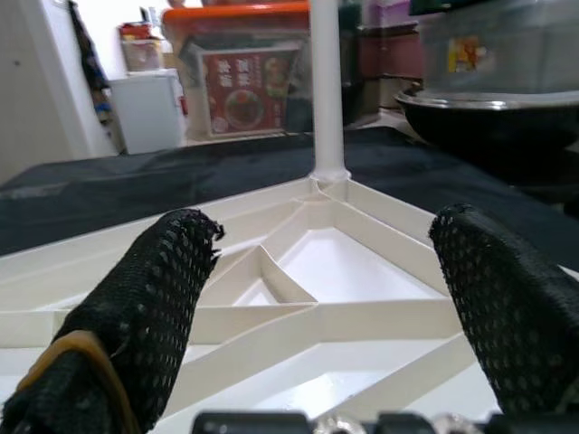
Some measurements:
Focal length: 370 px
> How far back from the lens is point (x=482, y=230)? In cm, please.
8.0 cm
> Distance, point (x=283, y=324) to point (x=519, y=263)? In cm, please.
16.3 cm
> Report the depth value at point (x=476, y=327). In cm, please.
7.8 cm
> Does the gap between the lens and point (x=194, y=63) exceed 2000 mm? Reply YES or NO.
NO
